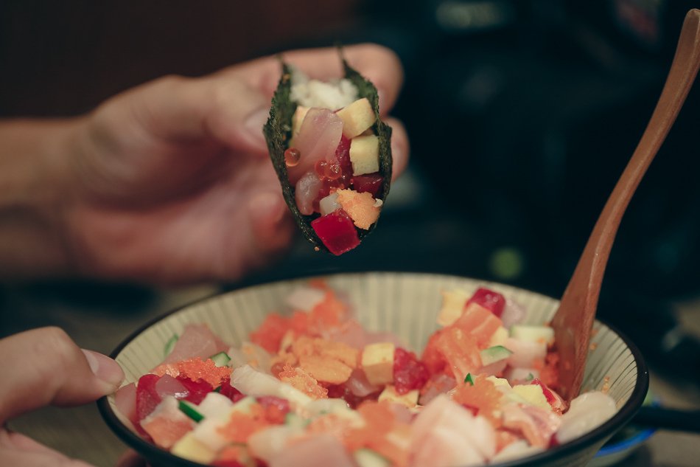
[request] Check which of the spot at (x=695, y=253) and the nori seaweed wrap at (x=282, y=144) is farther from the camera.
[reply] the spot at (x=695, y=253)
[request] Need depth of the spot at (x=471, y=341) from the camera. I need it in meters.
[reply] around 0.343 m
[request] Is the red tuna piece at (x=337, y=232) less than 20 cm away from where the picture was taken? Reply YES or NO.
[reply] NO
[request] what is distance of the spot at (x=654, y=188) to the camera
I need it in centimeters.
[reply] around 50.4 cm
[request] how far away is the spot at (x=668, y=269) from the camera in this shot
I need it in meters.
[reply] around 0.504 m
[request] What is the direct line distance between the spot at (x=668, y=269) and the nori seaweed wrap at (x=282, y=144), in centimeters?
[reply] around 25.0 cm
